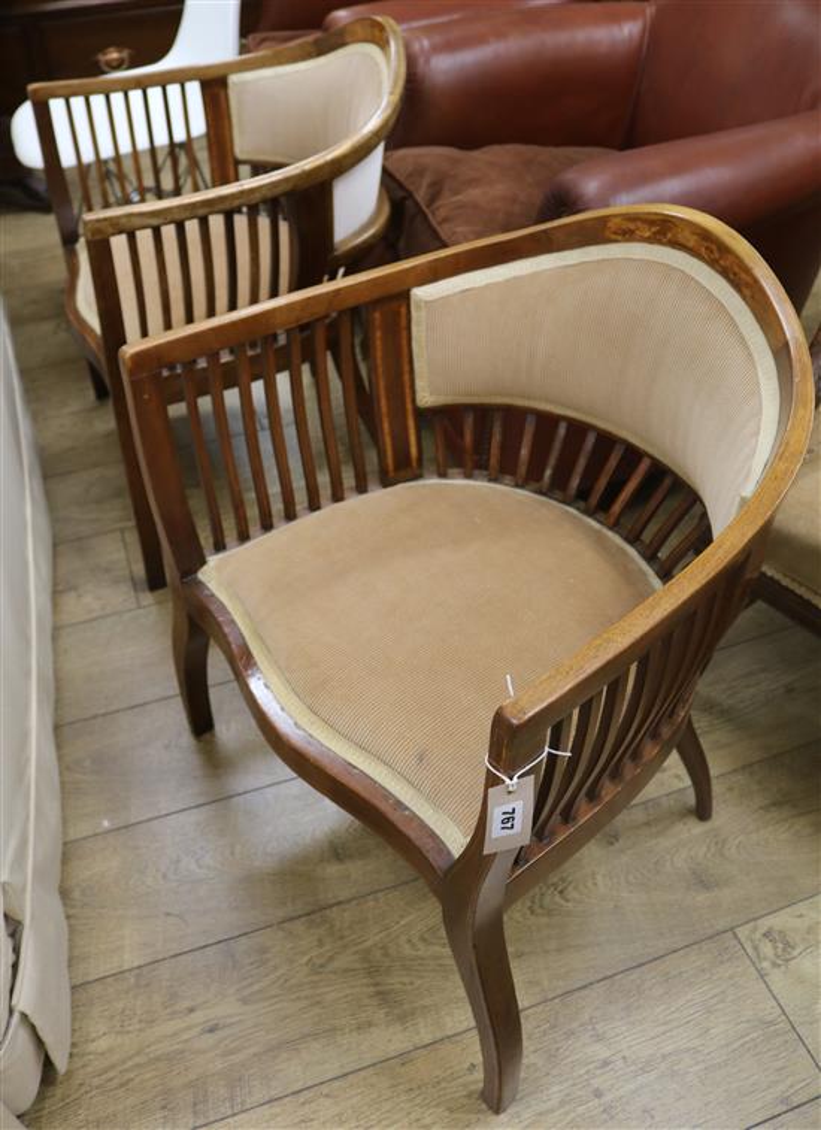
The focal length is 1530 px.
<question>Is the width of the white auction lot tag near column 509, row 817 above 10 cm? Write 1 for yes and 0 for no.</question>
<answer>0</answer>
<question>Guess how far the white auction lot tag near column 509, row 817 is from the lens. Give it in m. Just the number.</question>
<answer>1.36</answer>
